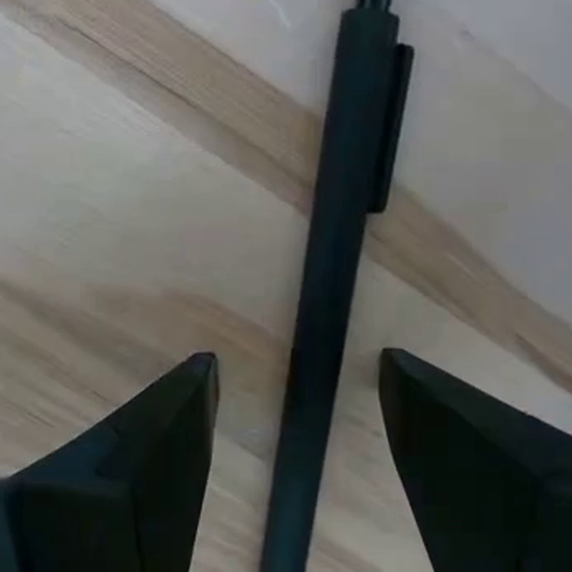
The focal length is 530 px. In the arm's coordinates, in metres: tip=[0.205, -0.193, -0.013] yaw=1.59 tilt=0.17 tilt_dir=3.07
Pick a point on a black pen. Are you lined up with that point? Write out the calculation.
Black pen: at (372, 59)
Spot straight below the gripper: (293, 374)
Offset right in the image: about 0.012 m
Offset up in the image: about 0.059 m
Image right, in the arm's axes = (cos(yaw), sin(yaw)) = (cos(1.59), sin(1.59)) = (-0.019, 1.000)
Image up, in the arm's axes = (-sin(yaw), cos(yaw)) = (-1.000, -0.019)
Move = offset right * image right + offset up * image up = 0.012 * (-0.019, 1.000) + 0.059 * (-1.000, -0.019) = (-0.059, 0.011) m
Goal = tip + move = (0.205, -0.193) + (-0.059, 0.011) = (0.146, -0.182) m
Length of the move = sqrt((-0.059)^2 + 0.011^2) = 0.060 m
Lined up (within 0.02 m)? 0.060 >= 0.02, so no
